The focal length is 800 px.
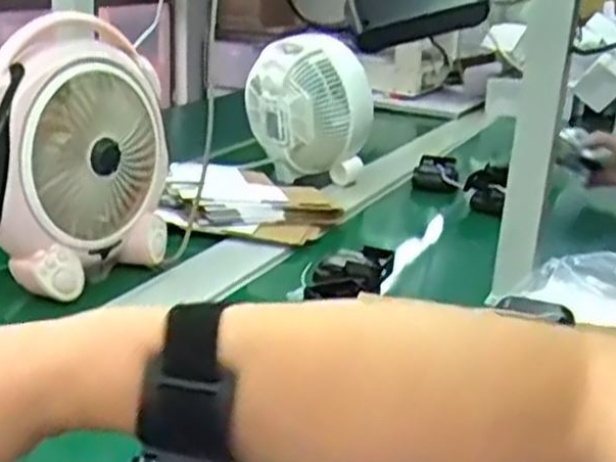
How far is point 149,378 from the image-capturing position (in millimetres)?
294

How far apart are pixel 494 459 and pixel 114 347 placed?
0.146m

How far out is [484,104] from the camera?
80.25 inches

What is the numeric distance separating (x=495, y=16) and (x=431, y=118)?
0.639 meters

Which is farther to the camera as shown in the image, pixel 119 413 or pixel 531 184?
pixel 531 184

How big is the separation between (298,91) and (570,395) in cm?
101.3

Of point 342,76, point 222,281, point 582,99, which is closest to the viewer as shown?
point 222,281

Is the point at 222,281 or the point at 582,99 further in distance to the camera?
the point at 582,99

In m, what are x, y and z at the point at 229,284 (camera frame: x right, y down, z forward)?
(-0.092, 0.063, 0.933)

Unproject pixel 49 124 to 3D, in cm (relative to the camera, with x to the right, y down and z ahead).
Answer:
(-26.9, -11.1, 82.5)

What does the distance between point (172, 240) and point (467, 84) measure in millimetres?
1467

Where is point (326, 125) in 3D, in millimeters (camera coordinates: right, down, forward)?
(29, -169, 1278)

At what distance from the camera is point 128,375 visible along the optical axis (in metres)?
0.295

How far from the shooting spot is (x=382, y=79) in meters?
2.018

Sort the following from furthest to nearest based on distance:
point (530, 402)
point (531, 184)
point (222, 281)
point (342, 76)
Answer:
point (342, 76) > point (222, 281) > point (531, 184) > point (530, 402)

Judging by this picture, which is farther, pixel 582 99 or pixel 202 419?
pixel 582 99

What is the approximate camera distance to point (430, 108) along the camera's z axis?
194.0cm

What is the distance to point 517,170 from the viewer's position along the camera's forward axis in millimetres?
857

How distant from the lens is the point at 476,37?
2.287 metres

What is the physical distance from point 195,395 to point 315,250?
0.742 m

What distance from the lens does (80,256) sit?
838mm

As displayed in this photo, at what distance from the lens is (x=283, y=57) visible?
1.265m

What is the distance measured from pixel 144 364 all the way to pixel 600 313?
67.8 cm
